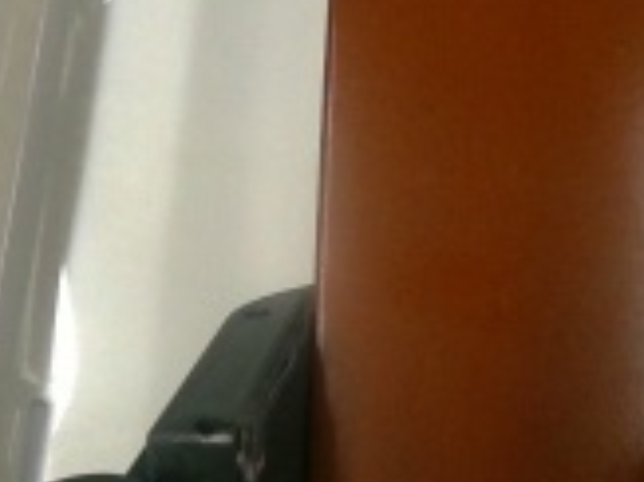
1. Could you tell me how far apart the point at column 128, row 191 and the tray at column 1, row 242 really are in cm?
Approx. 2.4 cm.
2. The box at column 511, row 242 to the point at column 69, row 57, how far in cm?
Approx. 11.8 cm.
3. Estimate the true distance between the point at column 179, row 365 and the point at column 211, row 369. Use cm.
Approx. 7.9 cm.
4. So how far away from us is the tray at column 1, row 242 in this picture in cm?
Approx. 15.8 cm.
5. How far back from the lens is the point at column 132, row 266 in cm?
Approx. 16.3 cm.
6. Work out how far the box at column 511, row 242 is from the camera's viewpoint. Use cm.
Approx. 8.6 cm.
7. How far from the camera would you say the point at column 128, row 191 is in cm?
Approx. 16.8 cm.
